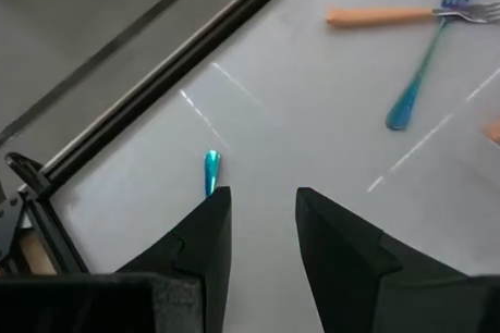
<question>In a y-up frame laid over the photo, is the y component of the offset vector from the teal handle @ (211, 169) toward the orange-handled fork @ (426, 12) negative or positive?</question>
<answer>positive</answer>
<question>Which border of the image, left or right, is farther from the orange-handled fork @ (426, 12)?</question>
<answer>left</answer>
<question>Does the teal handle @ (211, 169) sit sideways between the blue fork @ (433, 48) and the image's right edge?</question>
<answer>no</answer>
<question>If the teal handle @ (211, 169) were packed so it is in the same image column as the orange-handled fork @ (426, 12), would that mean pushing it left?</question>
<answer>no</answer>
